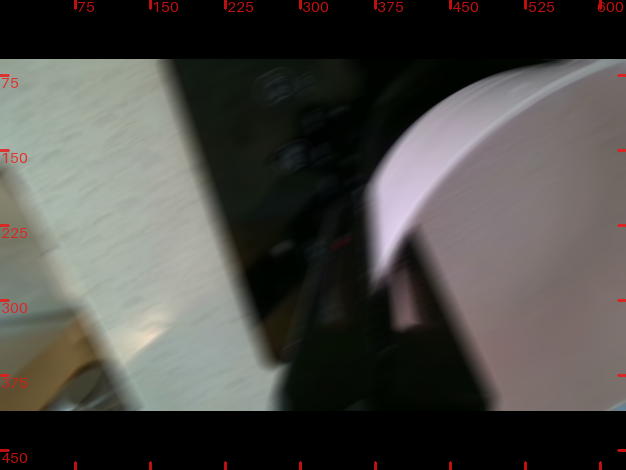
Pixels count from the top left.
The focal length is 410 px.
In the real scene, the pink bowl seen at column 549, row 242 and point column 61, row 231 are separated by 9.4 in, point to point.
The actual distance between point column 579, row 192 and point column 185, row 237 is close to 7.4 in.
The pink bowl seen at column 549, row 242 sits 7.2 in from the camera.
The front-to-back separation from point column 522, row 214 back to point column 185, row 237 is 1.7 in.
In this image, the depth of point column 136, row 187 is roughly 8.1 in.
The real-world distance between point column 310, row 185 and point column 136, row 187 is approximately 3.5 in.
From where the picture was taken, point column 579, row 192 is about 6.6 in away.
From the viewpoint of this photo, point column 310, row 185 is 7.7 in away.
